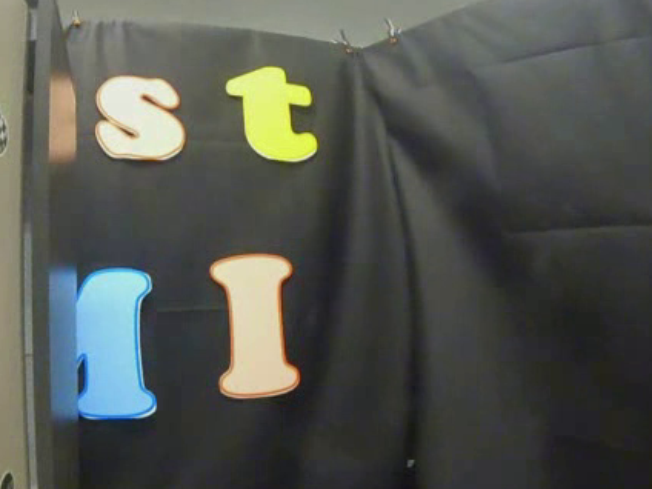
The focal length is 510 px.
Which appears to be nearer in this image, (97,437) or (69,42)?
(97,437)

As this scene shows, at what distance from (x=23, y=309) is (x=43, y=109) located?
201 millimetres

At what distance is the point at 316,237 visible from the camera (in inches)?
39.71

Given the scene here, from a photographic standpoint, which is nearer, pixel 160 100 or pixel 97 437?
pixel 97 437

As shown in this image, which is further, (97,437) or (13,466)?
(97,437)

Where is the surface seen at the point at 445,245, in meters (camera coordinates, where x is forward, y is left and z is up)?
(0.930, -0.232, 0.007)

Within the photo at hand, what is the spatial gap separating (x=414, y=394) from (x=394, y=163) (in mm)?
523

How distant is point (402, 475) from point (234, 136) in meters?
0.827

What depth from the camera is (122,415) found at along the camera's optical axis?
0.741 metres

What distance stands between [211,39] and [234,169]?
0.401 metres

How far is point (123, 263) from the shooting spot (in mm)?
819

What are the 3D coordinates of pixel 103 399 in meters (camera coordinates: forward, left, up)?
(0.731, 0.367, -0.299)

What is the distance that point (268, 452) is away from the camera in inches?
34.01

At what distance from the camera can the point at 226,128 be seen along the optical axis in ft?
3.279

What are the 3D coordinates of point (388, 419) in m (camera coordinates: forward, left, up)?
(0.904, -0.142, -0.359)

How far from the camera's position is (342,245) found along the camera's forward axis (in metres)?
1.024

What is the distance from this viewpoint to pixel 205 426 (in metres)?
0.819

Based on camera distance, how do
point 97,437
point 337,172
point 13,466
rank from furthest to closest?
point 337,172 → point 97,437 → point 13,466

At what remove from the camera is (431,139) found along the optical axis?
38.94 inches

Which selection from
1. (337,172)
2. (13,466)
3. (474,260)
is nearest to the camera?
(13,466)

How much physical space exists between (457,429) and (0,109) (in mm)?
850

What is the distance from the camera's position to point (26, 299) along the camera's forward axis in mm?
335

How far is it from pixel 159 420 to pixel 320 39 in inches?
42.98
